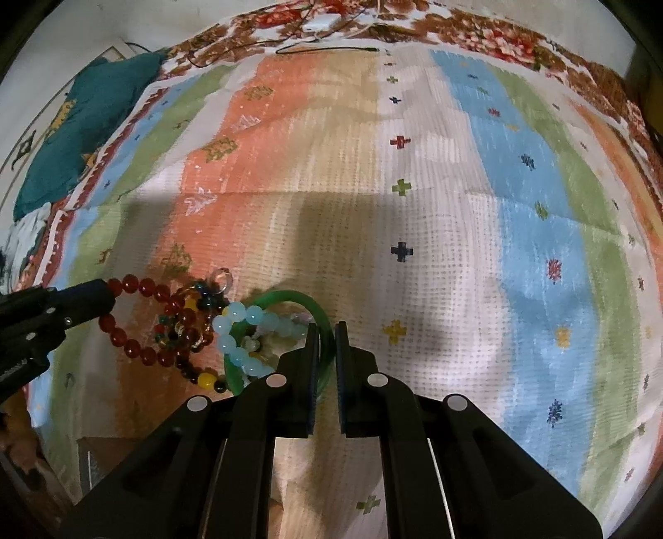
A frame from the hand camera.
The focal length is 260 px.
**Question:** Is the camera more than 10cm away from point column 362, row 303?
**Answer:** yep

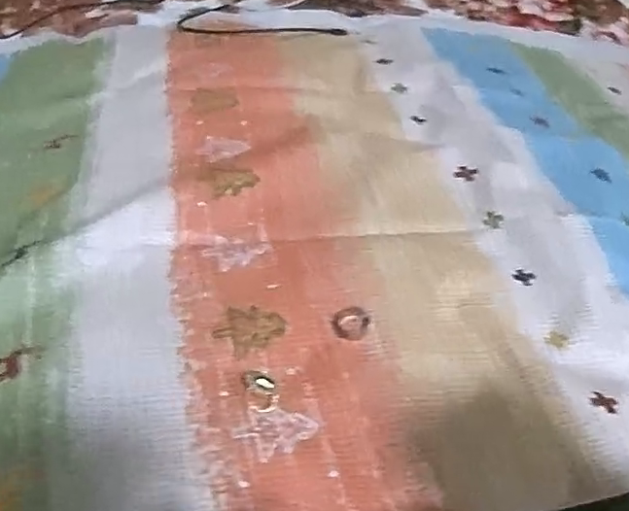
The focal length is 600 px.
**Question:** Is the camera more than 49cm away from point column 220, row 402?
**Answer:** nope

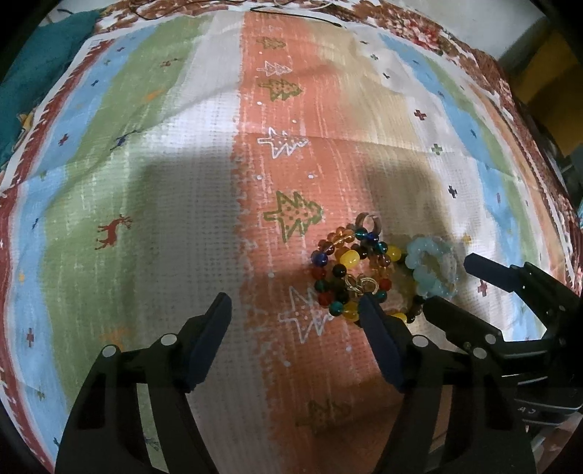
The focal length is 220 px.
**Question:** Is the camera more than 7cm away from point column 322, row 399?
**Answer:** yep

